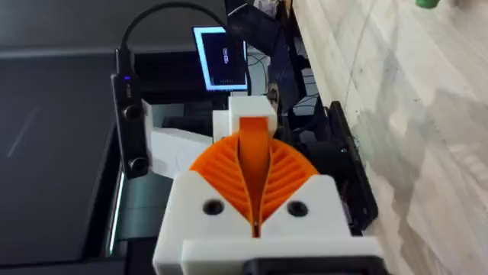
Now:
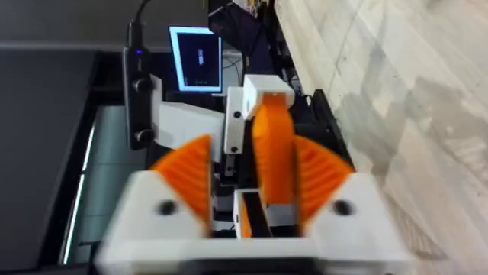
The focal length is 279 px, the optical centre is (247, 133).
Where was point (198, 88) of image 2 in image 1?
[224, 87]
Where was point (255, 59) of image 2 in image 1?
[276, 59]
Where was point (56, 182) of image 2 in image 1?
[96, 180]
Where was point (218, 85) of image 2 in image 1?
[244, 83]
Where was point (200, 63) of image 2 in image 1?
[226, 62]
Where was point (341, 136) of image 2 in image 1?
[359, 157]
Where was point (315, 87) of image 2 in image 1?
[331, 98]
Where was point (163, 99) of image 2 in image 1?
[155, 125]
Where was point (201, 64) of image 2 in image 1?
[227, 63]
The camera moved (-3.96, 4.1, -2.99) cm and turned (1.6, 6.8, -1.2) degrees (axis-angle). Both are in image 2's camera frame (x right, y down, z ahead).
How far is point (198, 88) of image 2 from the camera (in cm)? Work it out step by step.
Match in image 1: (224, 87)
Lens distortion: small
With the camera's turn undone = (224, 87) rotated by (-1.6, -6.8, 1.2) degrees = (191, 93)
Parallax in x = 191 - 198 = -7 px, too small to triangulate
Depth ~ 196.9 cm
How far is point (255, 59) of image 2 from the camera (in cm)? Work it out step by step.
Match in image 1: (276, 59)
Lens distortion: small
With the camera's turn undone = (276, 59) rotated by (-1.6, -6.8, 1.2) degrees = (244, 68)
Parallax in x = 244 - 255 = -11 px
Pixels from centre = 244 - 247 = -3 px
Depth = (focal length * move right - pixels from centre * move ahead) / parallax = (279 * (-3.96) - (-3) * (-2.99)) / (-11) = (-1104.84 - 8.97) / (-11) = -1113.81 / (-11) = 101.3 cm
